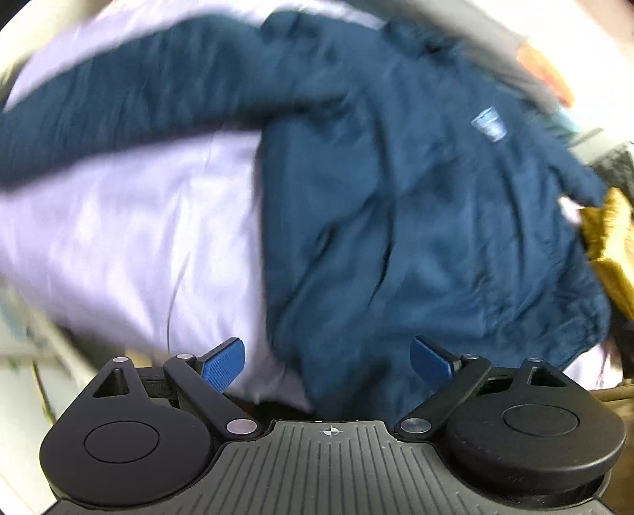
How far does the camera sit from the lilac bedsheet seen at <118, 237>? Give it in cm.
20.6 cm

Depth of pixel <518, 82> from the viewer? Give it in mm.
686 mm

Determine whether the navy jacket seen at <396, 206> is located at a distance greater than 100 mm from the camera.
yes

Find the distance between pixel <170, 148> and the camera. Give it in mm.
239 mm

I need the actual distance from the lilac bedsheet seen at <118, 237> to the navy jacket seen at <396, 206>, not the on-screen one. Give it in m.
0.266 m

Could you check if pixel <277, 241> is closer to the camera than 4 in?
no

